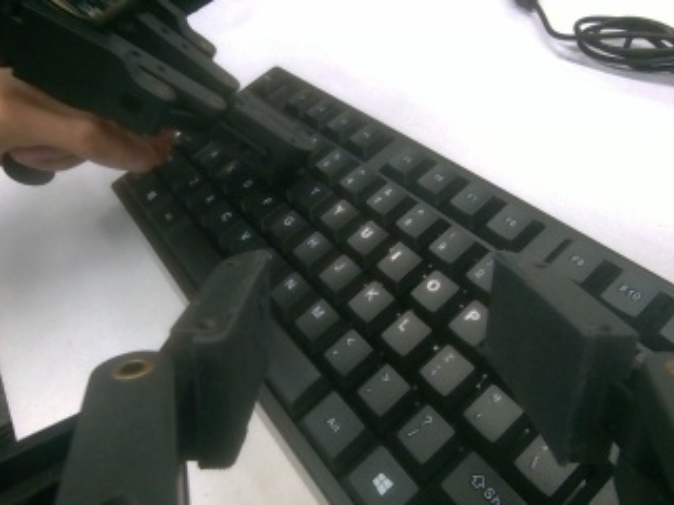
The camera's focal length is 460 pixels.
Prompt: Which is farther out, the surface at (302, 51) or the surface at (192, 432)?
Response: surface at (302, 51)

Prompt: Checking: how far is the surface at (192, 432) from the surface at (613, 358)? Use inches. Number only.
Response: 2.5

Prompt: Give the depth of the surface at (521, 472) relative to the camera. Use inches. Number only.
Response: 5.0

Prompt: I wonder if the surface at (613, 358) is further away from the camera than the surface at (477, 297). Yes or no?
Response: no

Prompt: The surface at (477, 297) to the surface at (283, 274), how far? Use inches. Number only.
Response: 3.1

Prompt: The surface at (283, 274) closer than 13 inches to the lens? Yes or no?
Response: yes

